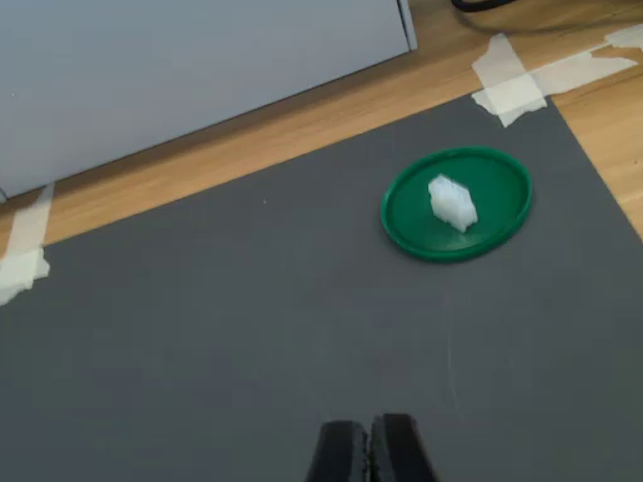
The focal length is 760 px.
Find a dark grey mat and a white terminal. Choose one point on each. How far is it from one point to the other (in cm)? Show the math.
Dark grey mat: at (182, 368), depth ≈ 43.4 cm
White terminal: at (451, 202), depth ≈ 43.0 cm
Gap across the image ≈ 18.0 cm
Depth gap = 43.4 - 43.0 = 0.4 cm
Straight-line distance = sqrt(gap across the image^2 + depth gap^2) = sqrt(18.0^2 + 0.4^2) = 18.0 cm
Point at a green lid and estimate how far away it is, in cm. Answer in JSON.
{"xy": [501, 206], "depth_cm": 43.5}
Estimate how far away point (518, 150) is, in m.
0.46
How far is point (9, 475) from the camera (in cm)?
42.3
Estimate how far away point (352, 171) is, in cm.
49.8
